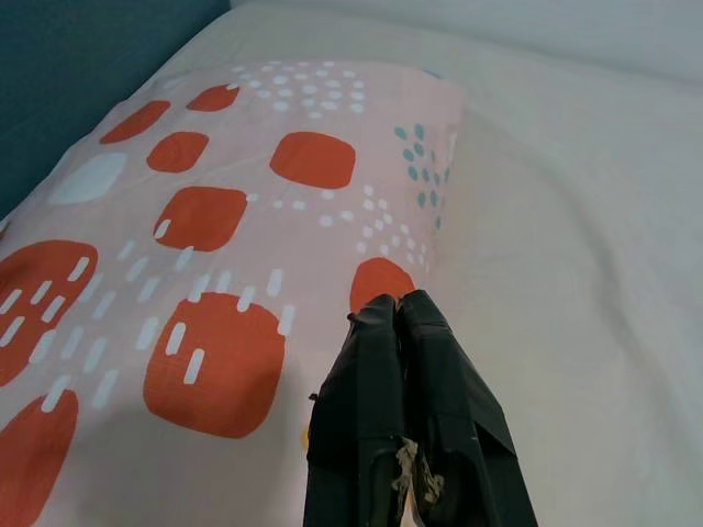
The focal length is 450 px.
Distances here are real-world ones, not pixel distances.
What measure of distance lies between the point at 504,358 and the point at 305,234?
0.22m

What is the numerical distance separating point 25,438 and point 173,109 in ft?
0.83

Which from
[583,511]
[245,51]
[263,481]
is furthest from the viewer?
[245,51]

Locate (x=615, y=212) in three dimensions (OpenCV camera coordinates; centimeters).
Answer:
(30.3, -5.5, 51.7)

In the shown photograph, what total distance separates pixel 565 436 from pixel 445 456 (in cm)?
34.9

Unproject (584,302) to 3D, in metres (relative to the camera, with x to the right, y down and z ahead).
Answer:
(0.225, 0.041, 0.436)

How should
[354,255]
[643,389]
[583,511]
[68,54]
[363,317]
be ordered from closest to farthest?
[363,317], [354,255], [583,511], [643,389], [68,54]

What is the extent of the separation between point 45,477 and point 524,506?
0.677 ft

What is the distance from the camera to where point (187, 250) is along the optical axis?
26.5 cm

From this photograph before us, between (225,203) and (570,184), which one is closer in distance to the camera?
(225,203)

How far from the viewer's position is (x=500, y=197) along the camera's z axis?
51.5cm

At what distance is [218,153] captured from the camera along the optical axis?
32.0 centimetres

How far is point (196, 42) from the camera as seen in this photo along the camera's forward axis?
2.369ft

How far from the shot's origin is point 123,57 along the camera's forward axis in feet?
1.98

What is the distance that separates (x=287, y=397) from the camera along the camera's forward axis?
0.22 m

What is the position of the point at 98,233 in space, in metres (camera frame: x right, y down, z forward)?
(-0.155, -0.016, 0.273)

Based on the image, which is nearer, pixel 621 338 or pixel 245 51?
pixel 621 338

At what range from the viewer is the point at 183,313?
23.2 cm

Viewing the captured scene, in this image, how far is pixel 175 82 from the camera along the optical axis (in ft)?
1.27

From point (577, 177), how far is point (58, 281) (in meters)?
0.54

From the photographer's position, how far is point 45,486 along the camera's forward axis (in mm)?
188

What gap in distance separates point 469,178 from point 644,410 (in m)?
0.29

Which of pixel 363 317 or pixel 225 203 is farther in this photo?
pixel 225 203
